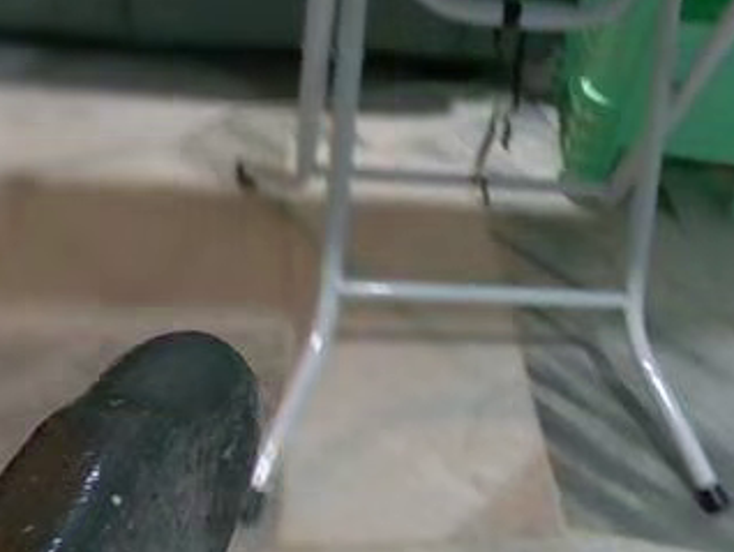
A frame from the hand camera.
> From where this photo was taken, how far away is the spot at (349, 541)? Use millimeters. Use a full sentence.
The spot at (349, 541) sits 935 mm from the camera.
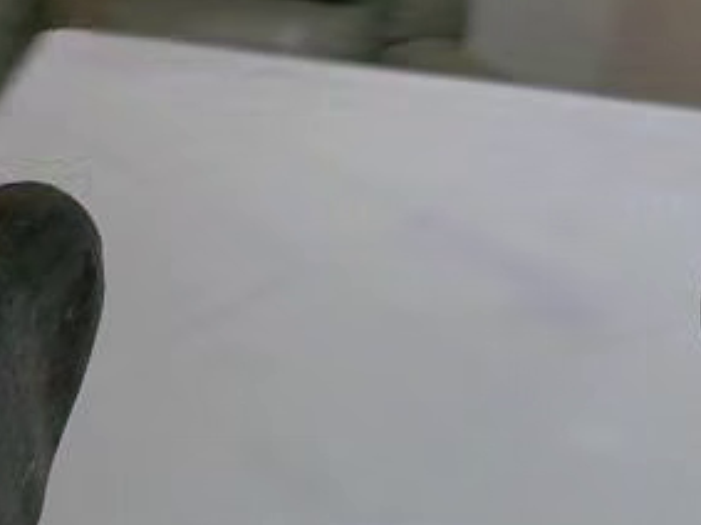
> From where this photo was taken, how far away is the spot at (469, 350)? Use millimeters. Use a full sentence.
The spot at (469, 350) sits 422 mm from the camera.
